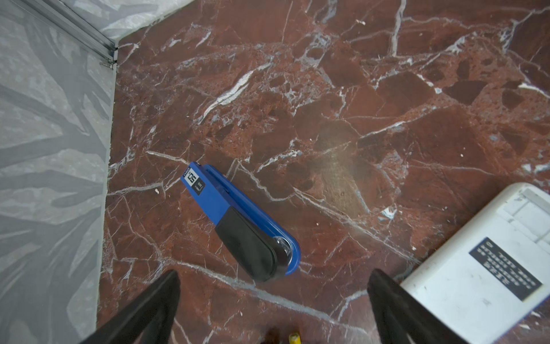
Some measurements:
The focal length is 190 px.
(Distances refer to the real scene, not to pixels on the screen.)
measured distance the point at (104, 51) to the point at (74, 107):
13cm
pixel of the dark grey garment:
not in view
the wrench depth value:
not in this picture
spatial distance the point at (204, 310) to the point at (255, 12):
36cm
